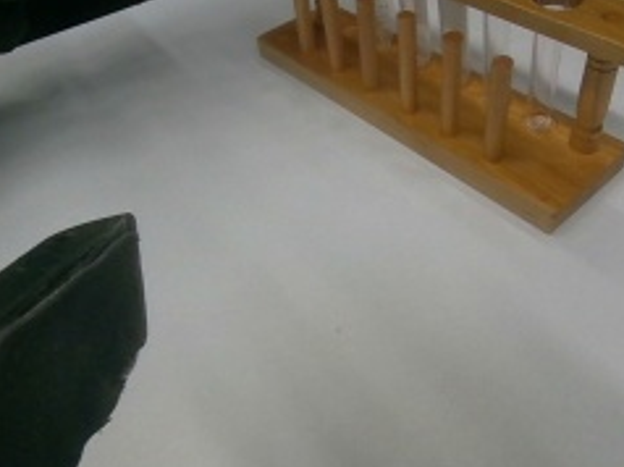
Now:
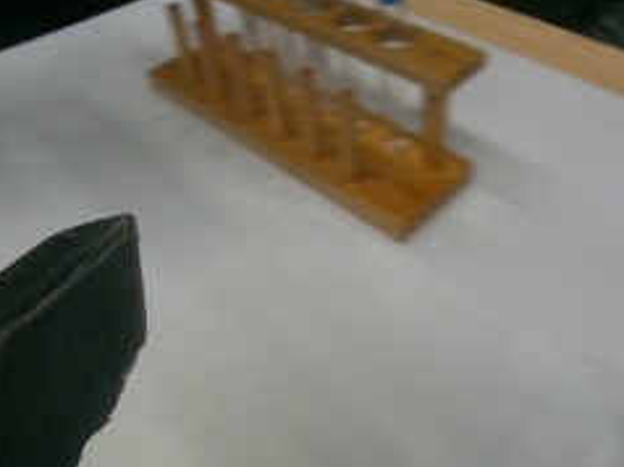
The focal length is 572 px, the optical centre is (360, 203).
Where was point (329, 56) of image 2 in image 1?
[467, 23]
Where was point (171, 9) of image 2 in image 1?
out of view
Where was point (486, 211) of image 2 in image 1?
out of view
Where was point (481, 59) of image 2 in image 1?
out of view
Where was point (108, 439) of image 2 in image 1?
[237, 433]
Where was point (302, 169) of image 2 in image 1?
[433, 146]
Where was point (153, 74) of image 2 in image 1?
[264, 39]
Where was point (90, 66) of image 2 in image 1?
[196, 32]
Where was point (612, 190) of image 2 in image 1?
out of view
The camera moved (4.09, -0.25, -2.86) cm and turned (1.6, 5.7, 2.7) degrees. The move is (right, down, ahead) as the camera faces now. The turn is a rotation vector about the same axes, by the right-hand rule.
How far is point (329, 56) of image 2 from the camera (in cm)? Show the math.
Match in image 1: (467, 23)
Lens distortion: small
With the camera's turn undone = (467, 23) rotated by (-1.6, -5.7, -2.7) degrees = (400, 39)
Disparity in x = 400 − 329 = 71 px
Pixels from centre = 400 − 360 = 40 px
Depth = (focal length × move right − pixels from centre × move ahead) ÷ disparity = (572 × 4.09 − 40 × (-2.86)) ÷ 71 = (2339.48 − (-114.4)) ÷ 71 = 2453.88 ÷ 71 = 34.6 cm
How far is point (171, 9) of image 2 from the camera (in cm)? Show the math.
Match in image 1: out of view, so can't triangulate
Depth ≈ 36.1 cm
